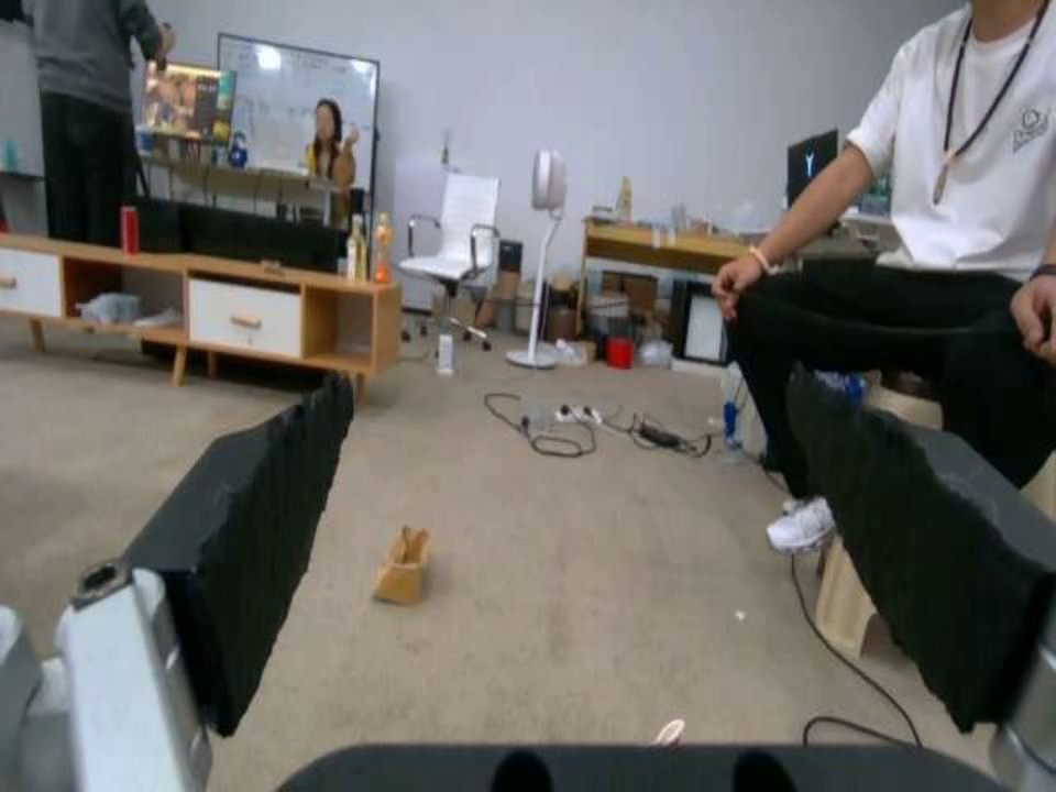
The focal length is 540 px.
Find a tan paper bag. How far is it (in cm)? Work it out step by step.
Position in the image: (404, 564)
Opposite edges: (385, 561), (426, 570)
Apparent span = √((426 − 385)² + (570 − 561)²) = 42 px
True span ≈ 8.5 cm
Distance from the camera = focal length × true span ÷ apparent span = 540 × 8.5 ÷ 42 = 109.3 cm
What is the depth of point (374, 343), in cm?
200.4
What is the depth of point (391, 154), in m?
4.723
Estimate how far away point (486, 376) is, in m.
2.949
